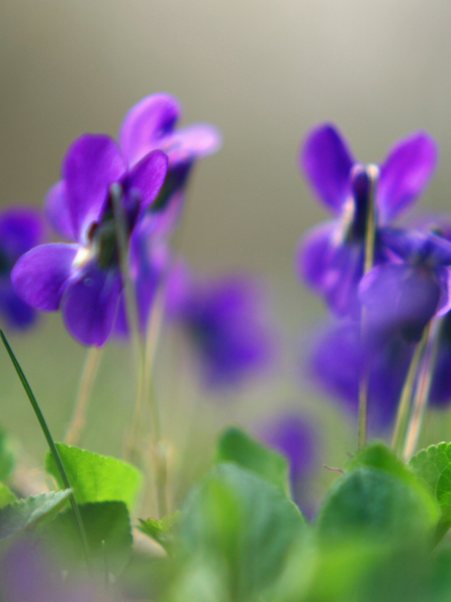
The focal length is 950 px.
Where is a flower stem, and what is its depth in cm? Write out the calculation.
Position in the image: (367, 268)
Opposite edges: (359, 449), (371, 165)
Span in pixels = √((371 − 359)² + (449 − 165)²) = 284 px
True span ≈ 2.7 cm
Distance from the camera = focal length × true span / span in pixels = 950 × 2.7 / 284 = 9.0 cm
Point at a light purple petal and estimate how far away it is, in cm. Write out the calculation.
Position in the image: (90, 178)
Opposite edges: (78, 241), (98, 135)
Span in pixels = √((98 − 78)² + (241 − 135)²) = 108 px
True span ≈ 1.0 cm
Distance from the camera = focal length × true span / span in pixels = 950 × 1.0 / 108 = 8.8 cm
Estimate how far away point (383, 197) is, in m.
0.105
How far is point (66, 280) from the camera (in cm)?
9.1
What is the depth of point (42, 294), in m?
0.089
